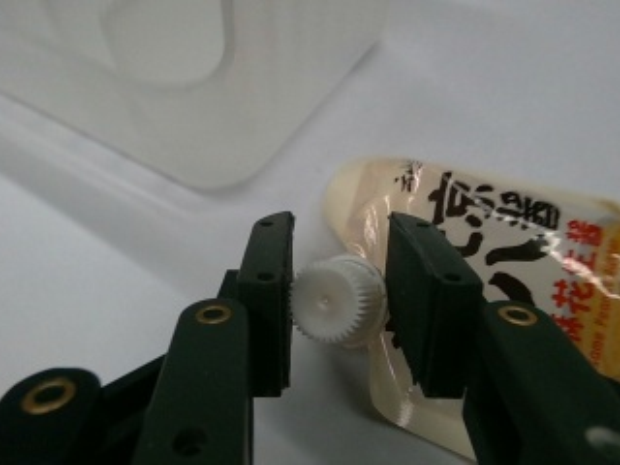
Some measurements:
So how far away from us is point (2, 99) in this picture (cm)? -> I'd estimate 19 cm.
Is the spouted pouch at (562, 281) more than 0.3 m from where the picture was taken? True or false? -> False
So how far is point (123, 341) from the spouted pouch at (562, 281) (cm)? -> Looks like 13 cm.
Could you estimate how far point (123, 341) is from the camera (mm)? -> 125 mm.
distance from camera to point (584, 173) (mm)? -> Depth: 152 mm.
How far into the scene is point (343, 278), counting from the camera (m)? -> 0.09 m or so.
